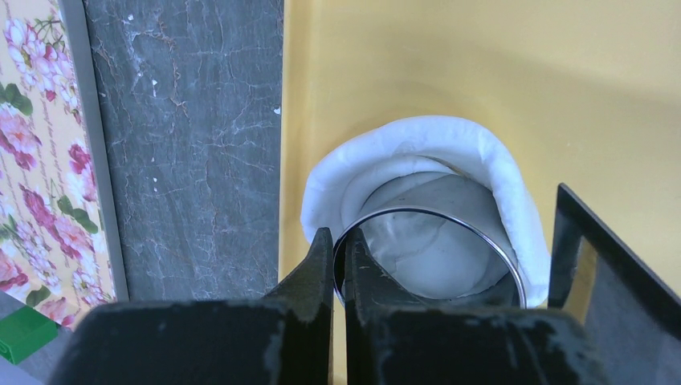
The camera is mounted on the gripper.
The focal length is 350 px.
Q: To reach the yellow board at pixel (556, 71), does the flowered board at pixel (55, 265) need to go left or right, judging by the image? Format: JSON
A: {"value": "right"}
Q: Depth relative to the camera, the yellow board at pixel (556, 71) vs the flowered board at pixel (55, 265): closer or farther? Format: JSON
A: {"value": "closer"}
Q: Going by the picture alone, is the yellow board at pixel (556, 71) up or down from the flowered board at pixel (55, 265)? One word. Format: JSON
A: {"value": "up"}
